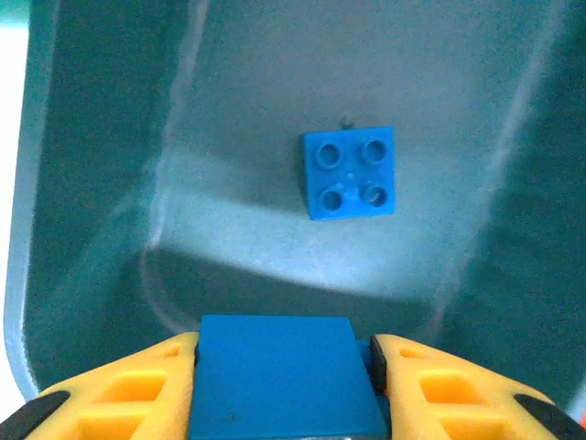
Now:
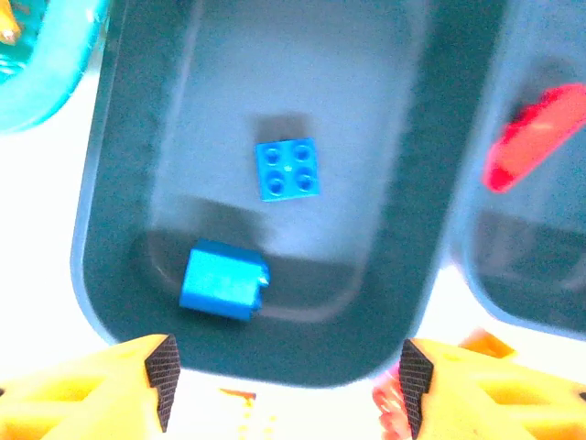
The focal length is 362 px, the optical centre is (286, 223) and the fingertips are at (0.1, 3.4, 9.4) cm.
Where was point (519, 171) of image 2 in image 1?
out of view
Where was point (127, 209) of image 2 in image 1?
[108, 225]
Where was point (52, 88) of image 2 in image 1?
out of view
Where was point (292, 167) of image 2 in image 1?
[357, 172]
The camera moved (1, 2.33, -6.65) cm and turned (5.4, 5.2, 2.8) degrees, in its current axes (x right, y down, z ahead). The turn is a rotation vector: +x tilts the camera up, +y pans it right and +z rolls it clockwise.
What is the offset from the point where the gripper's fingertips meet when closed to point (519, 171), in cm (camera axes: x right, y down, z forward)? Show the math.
In image 1: out of view, so can't triangulate
Depth by eye ≈ 20.3 cm
Right of the camera = (x - centre x) * depth / focal length = (519 - 286) * 20.3 / 362 = 13.1 cm
Down from the camera = (y - centre y) * depth / focal length = (171 - 223) * 20.3 / 362 = -2.9 cm
From the fingertips = (right, down, depth) - fingertips = (13.1, -2.9, 20.3) - (0.1, 3.4, 9.4) = (13.0, -6.3, 10.9) cm
Would the fingertips close on that exact spot? no
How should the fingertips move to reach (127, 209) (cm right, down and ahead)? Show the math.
In image 1: (108, 225)
Lens distortion: small
Without the rotation = (108, 225) rotated by (-5.4, -5.2, -2.8) degrees = (65, 270)
Parallax in x = 65 - 127 = -62 px
Pixels from centre = 65 - 286 = -221 px
Depth = (focal length * move right - pixels from centre * move ahead) / parallax = (362 * 1 - (-221) * (-6.65)) / (-62) = (362 - 1469.65) / (-62) = -1107.65 / (-62) = 17.9 cm
Right of the camera = (x - centre x) * depth / focal length = (127 - 286) * 17.9 / 362 = -7.9 cm
Down from the camera = (y - centre y) * depth / focal length = (209 - 223) * 17.9 / 362 = -0.7 cm
From the fingertips = (right, down, depth) - fingertips = (-7.9, -0.7, 17.9) - (0.1, 3.4, 9.4) = (-8.0, -4.1, 8.5) cm
Would the fingertips close on that exact spot? no
